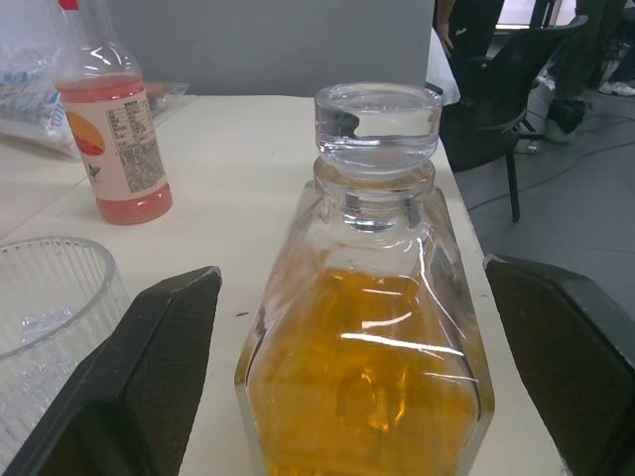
quick q: the spot at (118, 132) under 0.51 metres from the cam? Reply YES or NO.
YES.
What's the straight distance from the spot at (122, 237) over to the spot at (475, 252) (meters)? Round it. Just the number.
0.27
Compute the depth of the spot at (475, 252) in camera coordinates. Report lengths in meters. Round it. Just the number.
0.21
Could you figure out which of the spot at (122, 237) and the spot at (446, 383) is farther away?
spot at (122, 237)
The spot at (458, 200) closer than the spot at (29, 157)? Reply YES or NO.
YES.
Camera-to-spot at (95, 302) range (meters)? Round it. Just the number.
0.13
